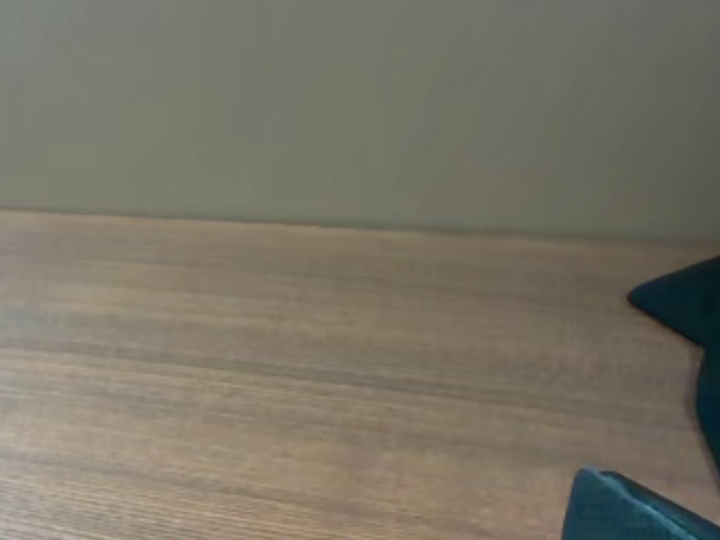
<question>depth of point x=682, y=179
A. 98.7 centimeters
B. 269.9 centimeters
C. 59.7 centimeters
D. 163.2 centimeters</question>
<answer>C.</answer>
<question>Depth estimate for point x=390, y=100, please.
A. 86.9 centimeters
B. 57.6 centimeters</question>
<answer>B.</answer>
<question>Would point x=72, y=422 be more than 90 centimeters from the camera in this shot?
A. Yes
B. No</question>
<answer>B.</answer>
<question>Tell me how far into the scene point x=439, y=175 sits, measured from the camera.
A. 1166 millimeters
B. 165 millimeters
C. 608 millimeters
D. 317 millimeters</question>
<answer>C.</answer>
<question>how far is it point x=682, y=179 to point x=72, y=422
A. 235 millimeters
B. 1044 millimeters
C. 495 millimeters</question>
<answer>C.</answer>
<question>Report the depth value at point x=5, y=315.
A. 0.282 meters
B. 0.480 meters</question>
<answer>B.</answer>
